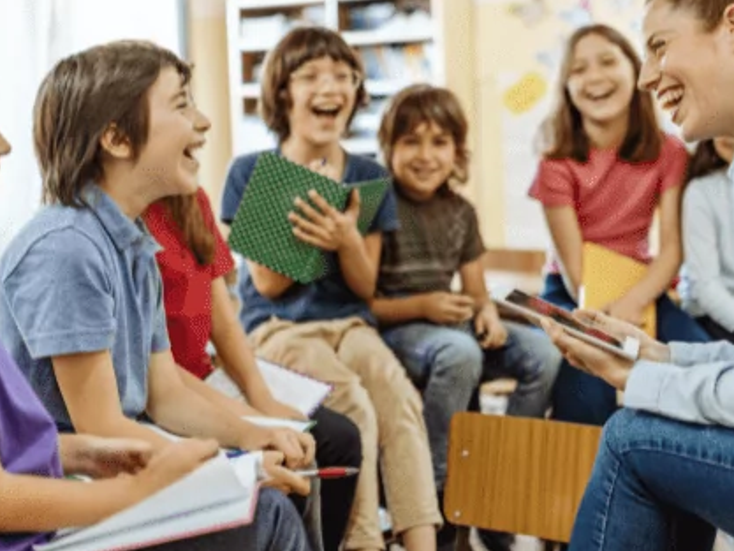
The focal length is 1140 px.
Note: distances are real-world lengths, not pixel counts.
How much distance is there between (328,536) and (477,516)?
326 mm

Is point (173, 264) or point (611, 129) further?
point (611, 129)

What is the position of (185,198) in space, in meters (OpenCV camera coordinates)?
(-0.32, -0.14, 2.02)

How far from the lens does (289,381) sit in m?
2.11

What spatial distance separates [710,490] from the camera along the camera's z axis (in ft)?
4.33

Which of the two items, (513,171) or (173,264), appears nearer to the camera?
(173,264)

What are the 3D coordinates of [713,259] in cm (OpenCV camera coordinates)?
(80, -4, 260)

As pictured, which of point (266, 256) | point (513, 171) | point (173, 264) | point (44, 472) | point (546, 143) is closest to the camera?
point (44, 472)

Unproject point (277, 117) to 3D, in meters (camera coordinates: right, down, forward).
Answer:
(-0.21, -0.38, 2.70)

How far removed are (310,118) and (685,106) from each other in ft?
4.14

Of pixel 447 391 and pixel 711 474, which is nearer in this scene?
pixel 711 474

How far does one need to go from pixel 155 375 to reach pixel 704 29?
0.96 m

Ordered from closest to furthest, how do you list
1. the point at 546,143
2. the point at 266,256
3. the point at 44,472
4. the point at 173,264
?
the point at 44,472, the point at 173,264, the point at 266,256, the point at 546,143

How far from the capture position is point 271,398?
2068 mm

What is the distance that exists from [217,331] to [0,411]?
0.91 m

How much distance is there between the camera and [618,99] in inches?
108

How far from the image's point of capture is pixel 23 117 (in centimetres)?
486

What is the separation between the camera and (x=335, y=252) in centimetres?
252

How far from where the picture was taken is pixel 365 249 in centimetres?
252

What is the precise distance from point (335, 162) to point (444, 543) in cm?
90

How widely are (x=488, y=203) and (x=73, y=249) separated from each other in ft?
13.7

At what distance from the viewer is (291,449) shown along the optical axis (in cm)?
178

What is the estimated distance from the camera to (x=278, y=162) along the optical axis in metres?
2.30
